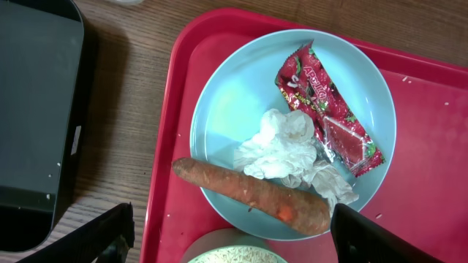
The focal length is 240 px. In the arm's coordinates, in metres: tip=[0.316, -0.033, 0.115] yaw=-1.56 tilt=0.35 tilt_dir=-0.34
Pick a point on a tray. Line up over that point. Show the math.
Tray: pixel (421, 196)
Going straight down, the gripper lands at: (216, 152)
Offset right in the image: about 0.220 m
Offset up in the image: about -0.053 m
Image right, in the arm's axes = (cos(yaw), sin(yaw)) = (cos(-1.56), sin(-1.56)) = (0.011, -1.000)
Image up, in the arm's axes = (-sin(yaw), cos(yaw)) = (1.000, 0.011)
Move = offset right * image right + offset up * image up = 0.220 * (0.011, -1.000) + (-0.053) * (1.000, 0.011) = (-0.051, -0.221) m
Target = tip + move = (0.316, -0.033) + (-0.051, -0.221) = (0.265, -0.254) m
Distance to move = sqrt((-0.051)^2 + (-0.221)^2) = 0.227 m
Lined up before moving (within 0.02 m)? 0.227 >= 0.02, so no
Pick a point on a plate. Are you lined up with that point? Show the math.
Plate: pixel (241, 93)
Going straight down, the gripper lands at: (216, 152)
Offset right in the image: about 0.022 m
Offset up in the image: about 0.053 m
Image right, in the arm's axes = (cos(yaw), sin(yaw)) = (cos(-1.56), sin(-1.56)) = (0.011, -1.000)
Image up, in the arm's axes = (-sin(yaw), cos(yaw)) = (1.000, 0.011)
Move = offset right * image right + offset up * image up = 0.022 * (0.011, -1.000) + 0.053 * (1.000, 0.011) = (0.053, -0.021) m
Target = tip + move = (0.316, -0.033) + (0.053, -0.021) = (0.369, -0.054) m
Distance to move = sqrt(0.053^2 + (-0.021)^2) = 0.057 m
Lined up (within 0.02 m)? 0.057 >= 0.02, so no
